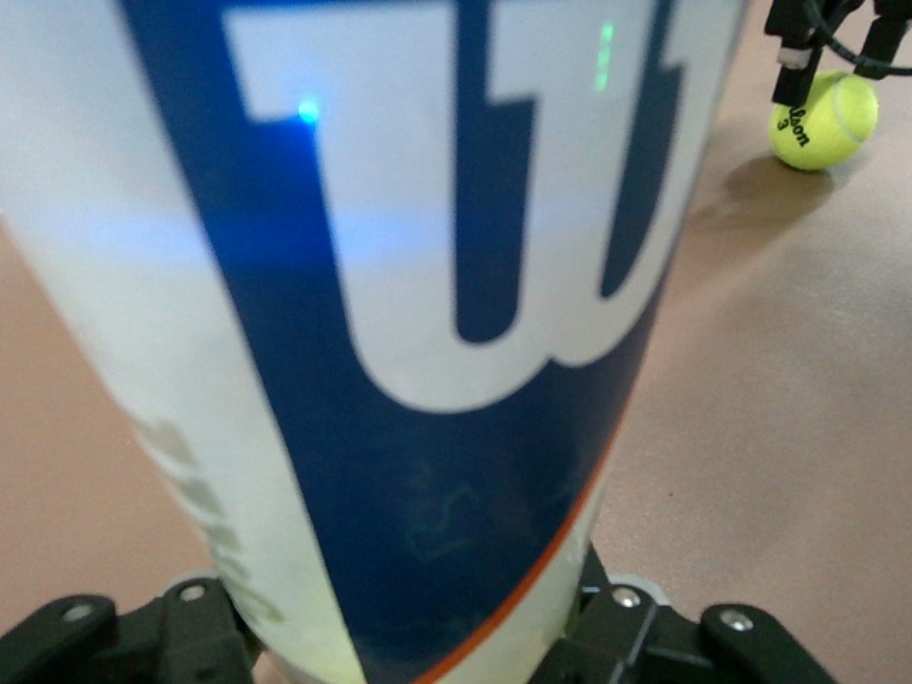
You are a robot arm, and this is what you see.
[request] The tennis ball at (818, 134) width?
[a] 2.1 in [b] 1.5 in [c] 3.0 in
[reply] [a] 2.1 in
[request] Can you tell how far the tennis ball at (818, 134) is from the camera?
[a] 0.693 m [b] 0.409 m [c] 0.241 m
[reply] [b] 0.409 m
